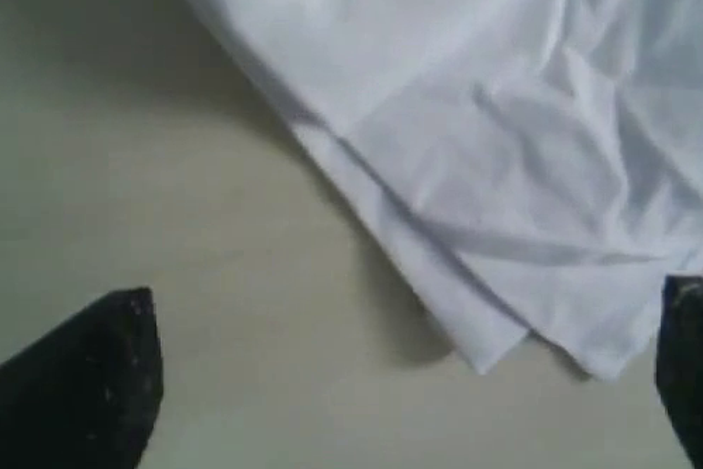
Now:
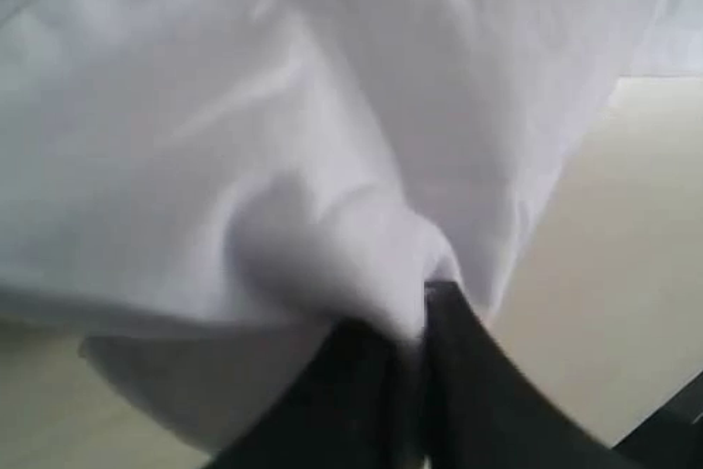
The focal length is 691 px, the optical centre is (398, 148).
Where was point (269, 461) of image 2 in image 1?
on the gripper
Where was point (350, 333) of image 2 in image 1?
on the gripper
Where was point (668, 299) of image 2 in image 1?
out of view
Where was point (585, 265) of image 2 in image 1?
out of view
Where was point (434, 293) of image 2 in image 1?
on the gripper
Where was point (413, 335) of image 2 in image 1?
moved
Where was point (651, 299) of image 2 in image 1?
out of view
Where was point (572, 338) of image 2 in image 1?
out of view
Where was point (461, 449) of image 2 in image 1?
on the gripper
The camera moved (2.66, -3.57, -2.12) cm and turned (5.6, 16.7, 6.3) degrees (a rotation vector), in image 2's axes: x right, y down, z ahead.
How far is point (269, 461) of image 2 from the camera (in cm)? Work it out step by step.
In image 1: it moves with the camera, so can't triangulate
Depth by eye ~ 6.8 cm
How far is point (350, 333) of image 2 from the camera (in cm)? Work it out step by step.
In image 1: it moves with the camera, so can't triangulate
Depth by eye ~ 9.6 cm
